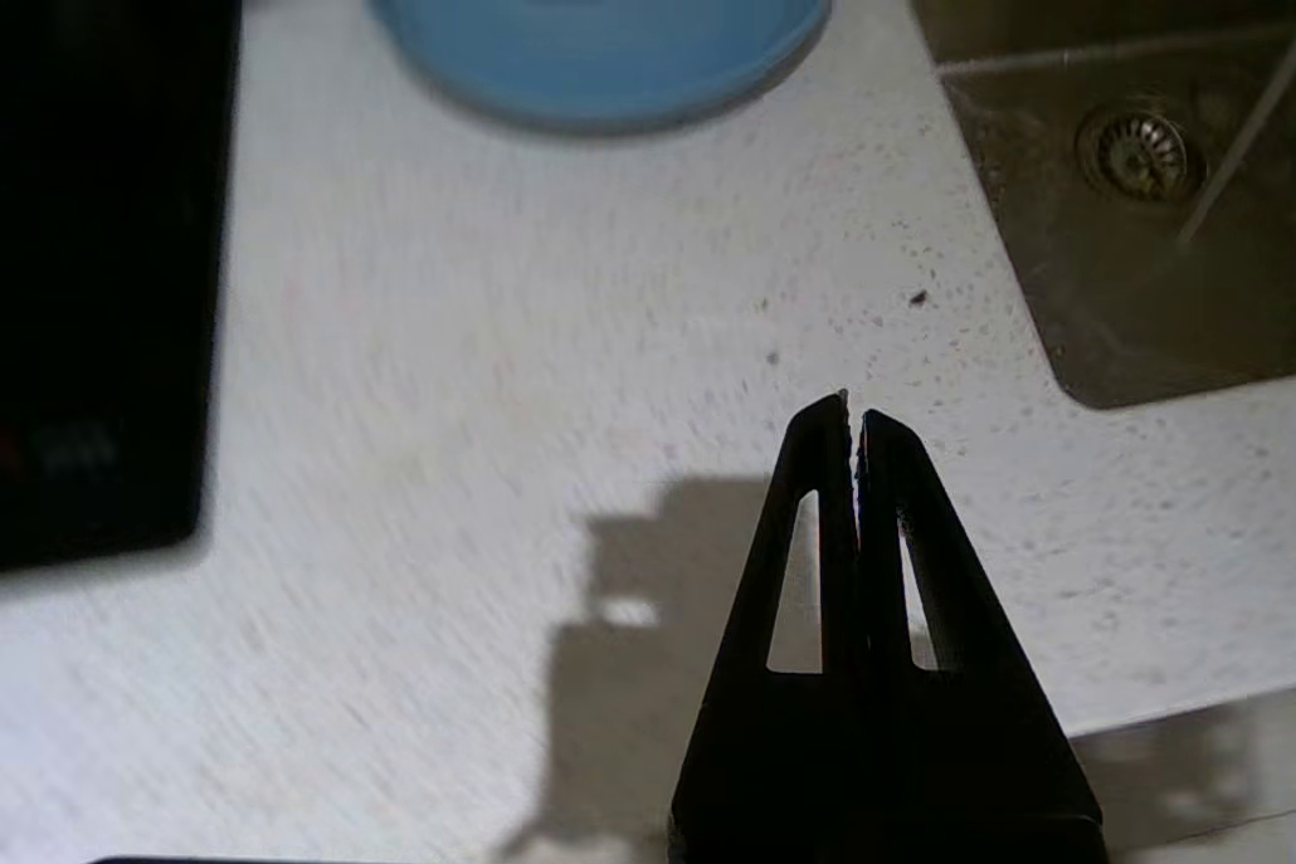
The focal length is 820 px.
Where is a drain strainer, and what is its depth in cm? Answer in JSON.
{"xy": [1136, 152], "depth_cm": 33.3}
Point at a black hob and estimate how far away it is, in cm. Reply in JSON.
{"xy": [79, 278], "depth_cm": 27.0}
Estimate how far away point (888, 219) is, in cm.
30.0
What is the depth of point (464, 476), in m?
0.25
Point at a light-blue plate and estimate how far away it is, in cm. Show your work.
Position in the image: (600, 57)
Edge pixels: (412, 68), (792, 68)
Size in the image = 792 − 412 = 380 px
True size ≈ 14.6 cm
Depth = focal length × true size / size in the image = 820 × 14.6 / 380 = 31.5 cm
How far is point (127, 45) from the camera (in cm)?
30.9
